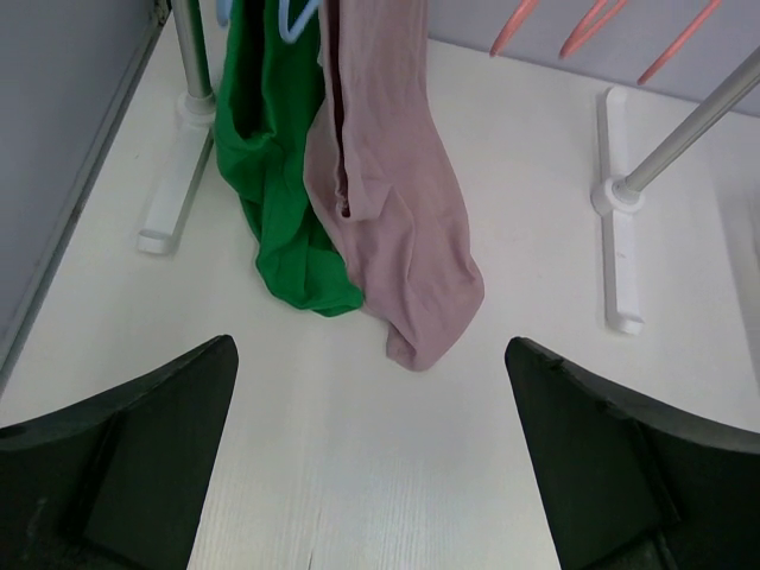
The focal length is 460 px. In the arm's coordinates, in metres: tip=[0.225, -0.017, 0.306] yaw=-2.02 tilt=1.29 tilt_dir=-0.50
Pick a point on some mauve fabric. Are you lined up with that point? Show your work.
Mauve fabric: pixel (381, 184)
Where the gripper would land if lowered vertically: (321, 442)
Error right in the picture ≈ 0.042 m
Error up in the picture ≈ 0.248 m
Picture right, in the arm's axes = (cos(yaw), sin(yaw)) = (cos(-2.02), sin(-2.02)) = (-0.434, -0.901)
Picture up, in the arm's axes = (-sin(yaw), cos(yaw)) = (0.901, -0.434)
Move = error right * picture right + error up * picture up = 0.042 * (-0.434, -0.901) + 0.248 * (0.901, -0.434) = (0.205, -0.145) m
Target = tip + move = (0.225, -0.017) + (0.205, -0.145) = (0.430, -0.162) m
Distance to move = sqrt(0.205^2 + (-0.145)^2) = 0.251 m
Lined up (within 0.02 m)? 0.251 >= 0.02, so no
